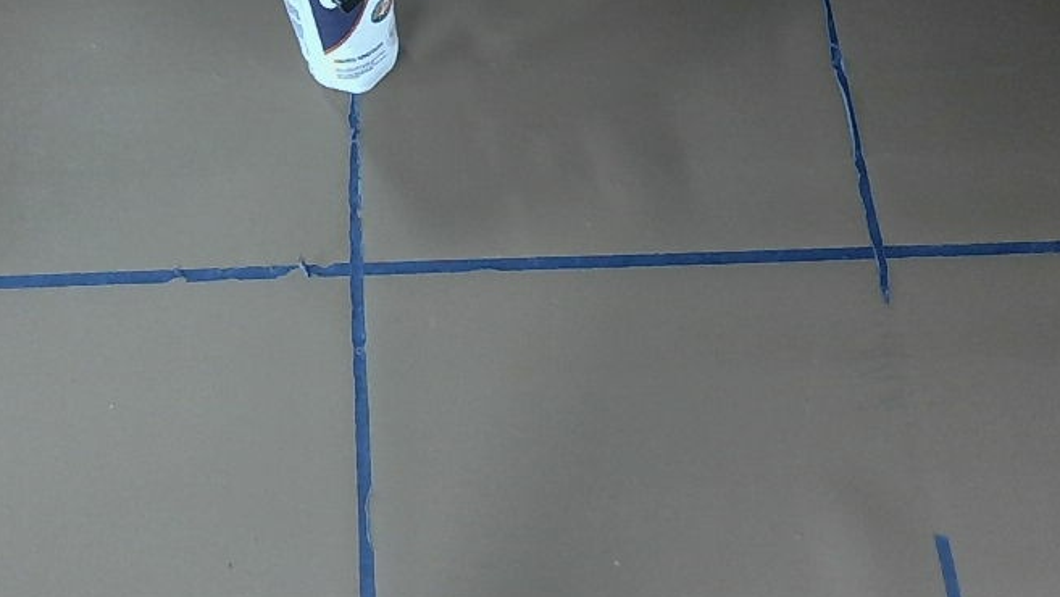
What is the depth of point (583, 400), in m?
0.805
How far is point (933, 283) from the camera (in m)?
0.850
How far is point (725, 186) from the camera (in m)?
0.878
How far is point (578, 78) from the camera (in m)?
0.915
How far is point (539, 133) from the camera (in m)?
0.885
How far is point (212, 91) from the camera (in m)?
0.889
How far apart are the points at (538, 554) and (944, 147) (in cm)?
45.8
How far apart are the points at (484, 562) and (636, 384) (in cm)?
16.5
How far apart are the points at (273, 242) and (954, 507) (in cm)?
52.1
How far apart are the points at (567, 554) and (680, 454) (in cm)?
10.7
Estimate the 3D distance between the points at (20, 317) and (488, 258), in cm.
34.5
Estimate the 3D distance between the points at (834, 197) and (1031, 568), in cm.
28.9
